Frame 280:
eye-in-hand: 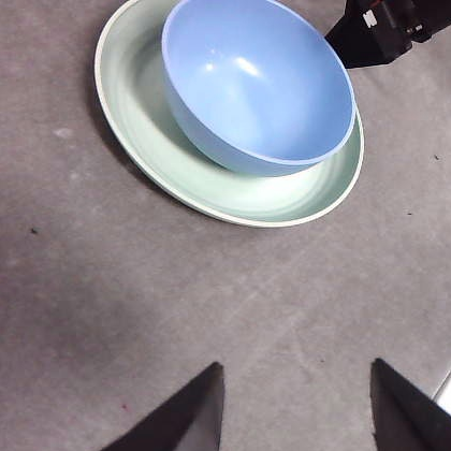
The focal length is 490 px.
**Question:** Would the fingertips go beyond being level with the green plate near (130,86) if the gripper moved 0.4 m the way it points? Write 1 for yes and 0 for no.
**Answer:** 1

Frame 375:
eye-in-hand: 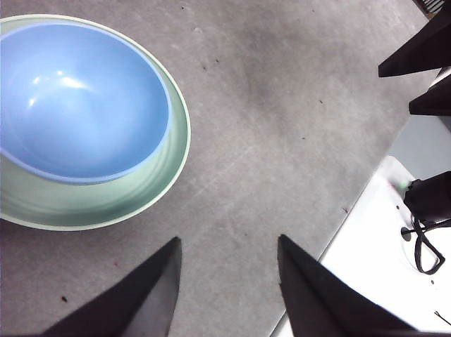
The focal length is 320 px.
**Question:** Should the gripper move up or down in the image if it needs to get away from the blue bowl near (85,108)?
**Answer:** down

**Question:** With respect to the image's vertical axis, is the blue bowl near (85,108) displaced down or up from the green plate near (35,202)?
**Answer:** up

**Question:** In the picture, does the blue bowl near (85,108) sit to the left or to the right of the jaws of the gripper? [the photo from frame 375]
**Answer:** left

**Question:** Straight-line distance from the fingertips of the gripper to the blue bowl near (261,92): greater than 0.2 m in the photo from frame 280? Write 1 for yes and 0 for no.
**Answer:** 1

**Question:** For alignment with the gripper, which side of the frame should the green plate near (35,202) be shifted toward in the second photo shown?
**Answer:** right

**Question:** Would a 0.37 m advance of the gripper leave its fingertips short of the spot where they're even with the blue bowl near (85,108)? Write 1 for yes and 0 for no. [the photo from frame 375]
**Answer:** 0

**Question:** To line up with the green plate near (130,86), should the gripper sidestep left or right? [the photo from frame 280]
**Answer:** left

